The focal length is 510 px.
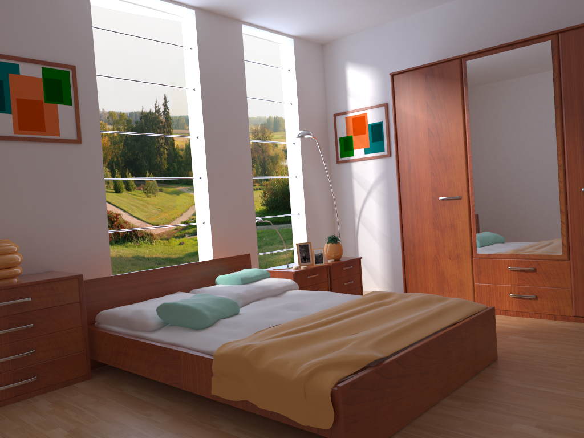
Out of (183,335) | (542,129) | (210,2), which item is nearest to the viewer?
(183,335)

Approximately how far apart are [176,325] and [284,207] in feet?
14.2

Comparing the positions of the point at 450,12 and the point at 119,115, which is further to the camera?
the point at 119,115

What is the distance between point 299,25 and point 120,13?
2.43 m

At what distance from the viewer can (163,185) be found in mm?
6146

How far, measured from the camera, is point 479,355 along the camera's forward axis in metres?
2.64

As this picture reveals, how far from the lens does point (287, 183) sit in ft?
23.0

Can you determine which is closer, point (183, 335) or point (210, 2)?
point (183, 335)

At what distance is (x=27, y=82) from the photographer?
3.13 meters

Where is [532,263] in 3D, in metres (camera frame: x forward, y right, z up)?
(3.64, 1.73, -0.32)

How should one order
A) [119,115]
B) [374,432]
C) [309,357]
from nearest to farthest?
1. [374,432]
2. [309,357]
3. [119,115]

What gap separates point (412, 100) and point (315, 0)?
1143 mm

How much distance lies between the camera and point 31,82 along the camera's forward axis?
3151mm

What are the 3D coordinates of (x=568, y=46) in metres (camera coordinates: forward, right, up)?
(3.38, 1.85, 1.15)

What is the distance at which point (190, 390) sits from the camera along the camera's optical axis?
2.38 meters

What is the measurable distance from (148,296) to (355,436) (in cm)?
203

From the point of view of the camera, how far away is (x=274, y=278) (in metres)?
3.74

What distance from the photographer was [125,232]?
19.1ft

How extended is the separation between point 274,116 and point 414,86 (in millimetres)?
3063

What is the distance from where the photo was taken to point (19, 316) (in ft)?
8.82

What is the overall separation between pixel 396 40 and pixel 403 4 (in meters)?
0.43

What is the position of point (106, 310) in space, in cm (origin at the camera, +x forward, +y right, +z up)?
(303, -111, -55)
